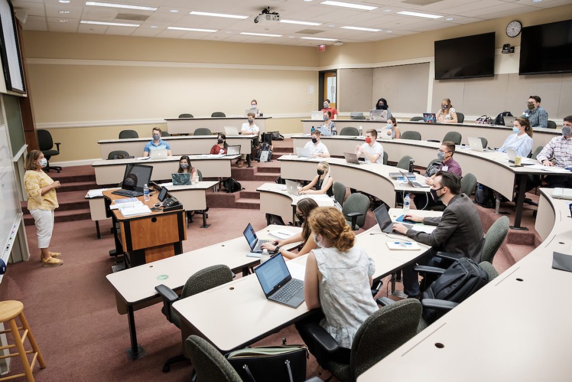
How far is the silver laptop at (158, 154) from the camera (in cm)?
790.2
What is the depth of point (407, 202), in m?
4.840
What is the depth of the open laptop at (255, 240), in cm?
362.1
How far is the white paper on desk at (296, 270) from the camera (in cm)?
300.1
